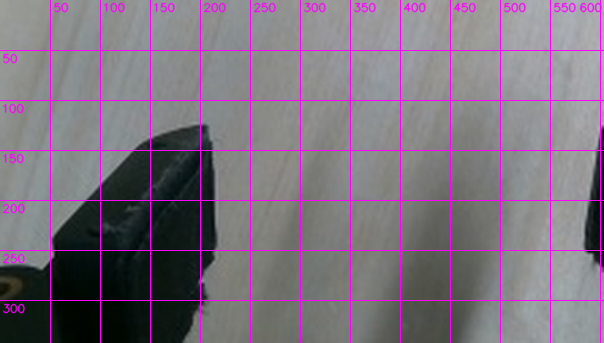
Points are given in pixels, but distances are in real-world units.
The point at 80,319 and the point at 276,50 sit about 0.09 m from each other.
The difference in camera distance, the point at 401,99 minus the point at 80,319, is 0.07 m.
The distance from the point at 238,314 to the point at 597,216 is 0.08 m.
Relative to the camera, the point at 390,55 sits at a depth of 0.14 m.
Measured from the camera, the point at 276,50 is 0.14 m away.
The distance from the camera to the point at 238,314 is 0.14 m.
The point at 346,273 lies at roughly 0.14 m from the camera.
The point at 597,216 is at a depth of 0.09 m.
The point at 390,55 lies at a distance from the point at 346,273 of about 0.05 m.
